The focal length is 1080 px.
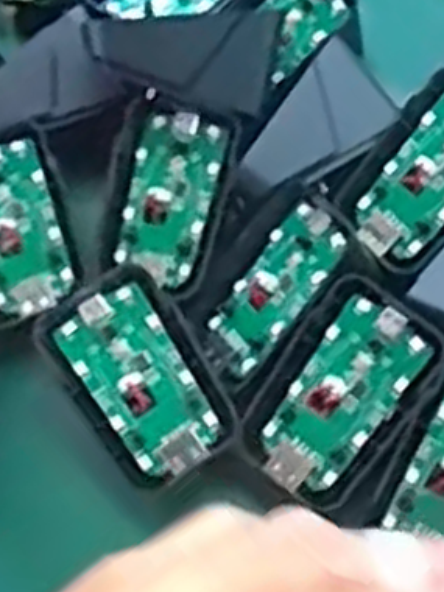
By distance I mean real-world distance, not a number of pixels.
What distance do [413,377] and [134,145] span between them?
13.4cm

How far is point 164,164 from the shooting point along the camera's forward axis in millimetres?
395

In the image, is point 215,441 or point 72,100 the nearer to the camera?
point 215,441

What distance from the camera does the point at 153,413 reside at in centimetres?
36.8

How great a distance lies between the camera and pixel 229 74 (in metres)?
0.37

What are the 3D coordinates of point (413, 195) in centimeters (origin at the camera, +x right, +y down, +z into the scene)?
(6.8, -3.6, 37.9)

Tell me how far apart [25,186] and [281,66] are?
10.5 centimetres

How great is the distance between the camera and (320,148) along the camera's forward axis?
38.0cm

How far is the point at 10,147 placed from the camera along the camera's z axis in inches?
15.87

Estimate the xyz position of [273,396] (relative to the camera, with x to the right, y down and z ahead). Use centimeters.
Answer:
(1.7, 3.3, 35.9)

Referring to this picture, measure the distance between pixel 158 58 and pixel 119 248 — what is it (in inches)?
2.80

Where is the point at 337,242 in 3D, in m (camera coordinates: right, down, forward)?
(0.038, -0.018, 0.358)

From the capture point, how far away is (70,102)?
0.41 metres

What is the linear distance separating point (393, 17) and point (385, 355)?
0.18m

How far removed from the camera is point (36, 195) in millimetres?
403

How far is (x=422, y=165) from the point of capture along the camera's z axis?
0.38 meters

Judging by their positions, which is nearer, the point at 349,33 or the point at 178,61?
the point at 178,61

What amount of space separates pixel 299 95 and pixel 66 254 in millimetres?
102

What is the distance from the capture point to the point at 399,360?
1.140 ft

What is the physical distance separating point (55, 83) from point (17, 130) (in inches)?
0.89
